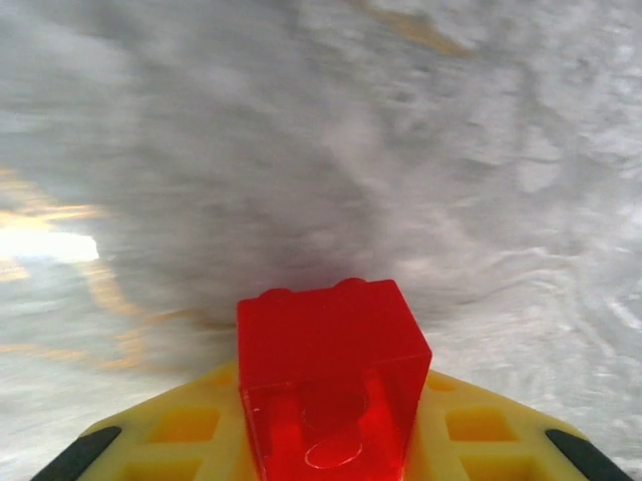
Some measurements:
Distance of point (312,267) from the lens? 8.9cm
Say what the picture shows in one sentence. A gripper with yellow fingers holds a red toy brick over a grey marbled surface.
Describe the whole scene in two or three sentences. A red toy building brick is held between the yellow fingers of a gripper at the bottom of the view. Behind it is a grey, marble-patterned surface with some golden-brown veins. A bright reflection of light shows on the left side.
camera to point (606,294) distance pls 12.2cm
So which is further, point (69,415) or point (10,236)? Point (69,415)
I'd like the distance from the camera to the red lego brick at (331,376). 6.3cm
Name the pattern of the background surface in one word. Marble
